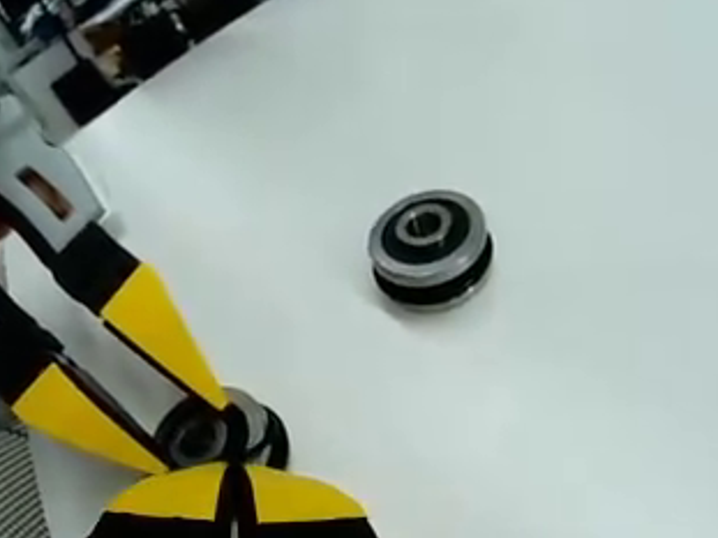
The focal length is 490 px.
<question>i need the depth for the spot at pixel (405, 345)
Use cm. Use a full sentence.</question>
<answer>From where the picture was taken, the spot at pixel (405, 345) is about 15.8 centimeters away.</answer>
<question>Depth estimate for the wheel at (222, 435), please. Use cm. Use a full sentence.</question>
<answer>The camera is separated from the wheel at (222, 435) by 12.8 centimeters.</answer>
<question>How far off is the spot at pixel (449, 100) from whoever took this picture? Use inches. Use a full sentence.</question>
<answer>From where the picture was taken, the spot at pixel (449, 100) is about 9.8 inches away.</answer>
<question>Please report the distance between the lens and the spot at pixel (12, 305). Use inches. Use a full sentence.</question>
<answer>The estimated depth of the spot at pixel (12, 305) from the camera is 4.8 inches.</answer>
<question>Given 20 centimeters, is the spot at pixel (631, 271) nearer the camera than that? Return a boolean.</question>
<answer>True</answer>
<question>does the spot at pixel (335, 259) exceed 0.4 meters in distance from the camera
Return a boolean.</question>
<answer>False</answer>
